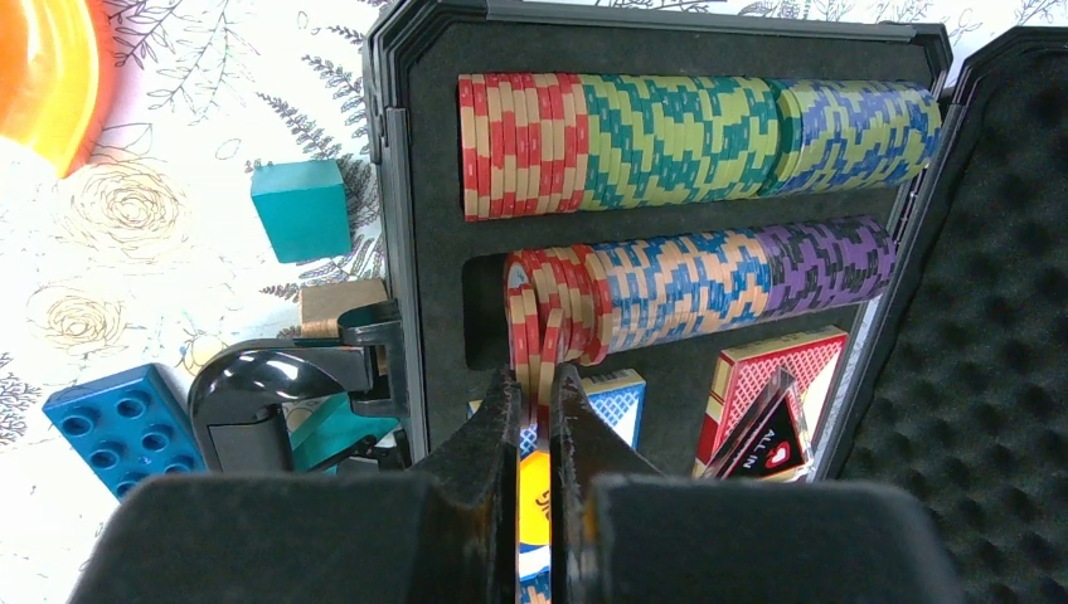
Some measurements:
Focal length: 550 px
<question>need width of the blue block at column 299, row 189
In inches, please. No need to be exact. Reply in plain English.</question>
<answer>A gripper closing on the blue block at column 299, row 189 needs an opening of about 1 in.</answer>
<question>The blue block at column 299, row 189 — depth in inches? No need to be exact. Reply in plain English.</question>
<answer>The image puts the blue block at column 299, row 189 at a depth of 6 in.</answer>
